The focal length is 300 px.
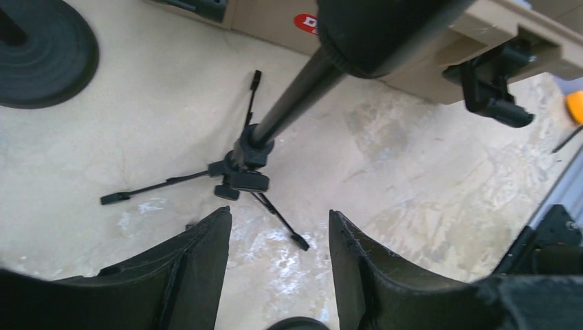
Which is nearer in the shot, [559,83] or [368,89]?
[368,89]

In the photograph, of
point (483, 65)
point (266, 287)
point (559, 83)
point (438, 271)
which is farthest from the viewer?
point (559, 83)

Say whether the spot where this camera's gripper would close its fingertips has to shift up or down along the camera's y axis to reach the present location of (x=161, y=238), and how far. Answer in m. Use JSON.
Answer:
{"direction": "down", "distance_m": 0.043}

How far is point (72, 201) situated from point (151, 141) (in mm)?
84

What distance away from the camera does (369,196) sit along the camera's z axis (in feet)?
1.176

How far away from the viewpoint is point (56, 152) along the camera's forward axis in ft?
0.856

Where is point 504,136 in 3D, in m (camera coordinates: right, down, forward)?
(0.320, -0.048, 0.449)

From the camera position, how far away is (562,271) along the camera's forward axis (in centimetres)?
38.5

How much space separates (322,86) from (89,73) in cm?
28.5

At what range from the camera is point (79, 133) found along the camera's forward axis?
0.268 metres

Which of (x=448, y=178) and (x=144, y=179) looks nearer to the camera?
(x=144, y=179)

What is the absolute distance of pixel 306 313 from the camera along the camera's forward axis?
12.36 inches

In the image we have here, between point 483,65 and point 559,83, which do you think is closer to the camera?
point 483,65

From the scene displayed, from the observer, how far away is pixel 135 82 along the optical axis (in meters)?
0.290

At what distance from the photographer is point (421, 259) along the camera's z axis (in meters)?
0.370

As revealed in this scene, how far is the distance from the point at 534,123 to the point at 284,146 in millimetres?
430

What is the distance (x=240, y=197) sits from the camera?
0.308m

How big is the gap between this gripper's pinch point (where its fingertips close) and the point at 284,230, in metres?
0.176

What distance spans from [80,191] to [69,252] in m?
0.053

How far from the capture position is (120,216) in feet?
0.887

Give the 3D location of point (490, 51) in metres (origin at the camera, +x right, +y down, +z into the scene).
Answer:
(0.165, -0.098, 0.248)

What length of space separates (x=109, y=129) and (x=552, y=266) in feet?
1.849

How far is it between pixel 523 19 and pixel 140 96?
33.6 centimetres

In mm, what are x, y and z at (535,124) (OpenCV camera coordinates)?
(390, -70, 477)

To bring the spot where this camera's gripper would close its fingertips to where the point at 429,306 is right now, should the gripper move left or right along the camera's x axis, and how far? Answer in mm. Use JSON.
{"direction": "right", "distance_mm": 28}

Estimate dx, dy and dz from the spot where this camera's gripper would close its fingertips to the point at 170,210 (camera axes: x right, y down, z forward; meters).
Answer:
(-0.113, 0.018, 0.137)

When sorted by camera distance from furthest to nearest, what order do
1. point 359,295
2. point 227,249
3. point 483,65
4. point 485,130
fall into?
point 485,130
point 483,65
point 227,249
point 359,295
